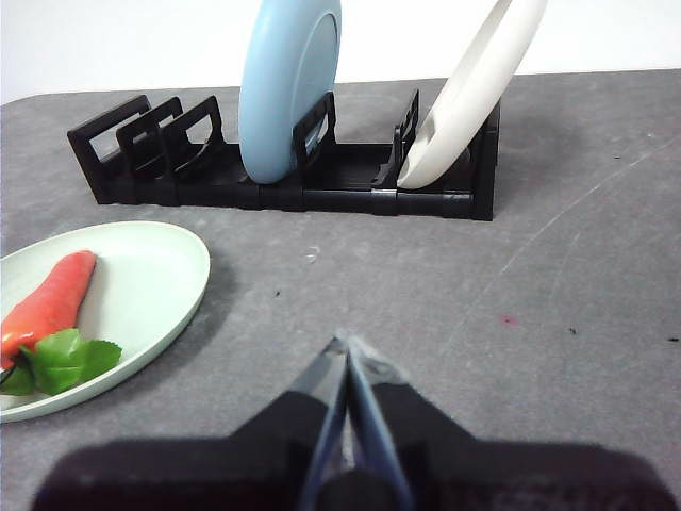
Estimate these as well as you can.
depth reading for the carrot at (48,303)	31.0 centimeters
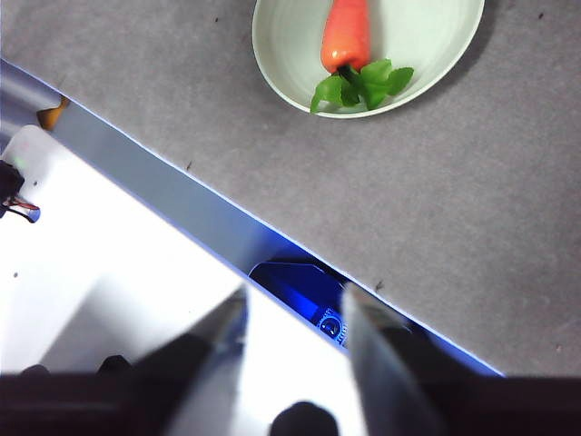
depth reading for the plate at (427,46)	34.5 centimeters
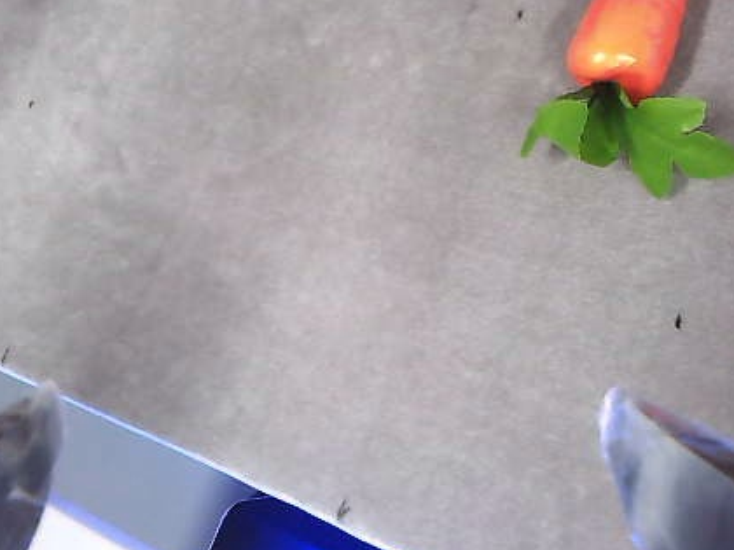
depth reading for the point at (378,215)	38.3 centimeters
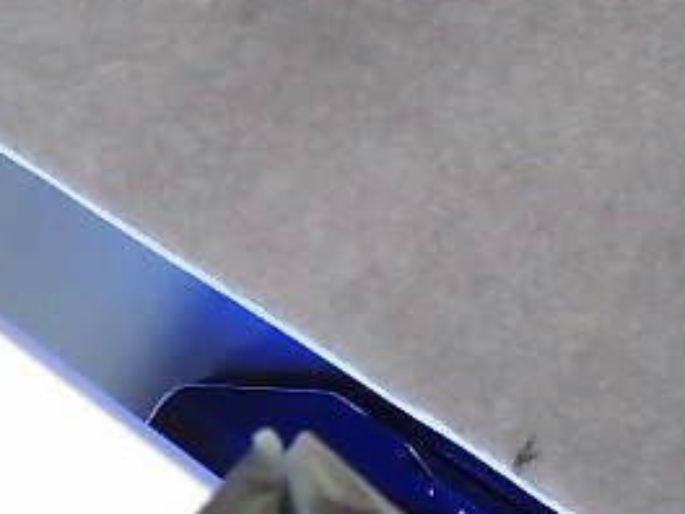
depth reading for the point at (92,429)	37.0 centimeters
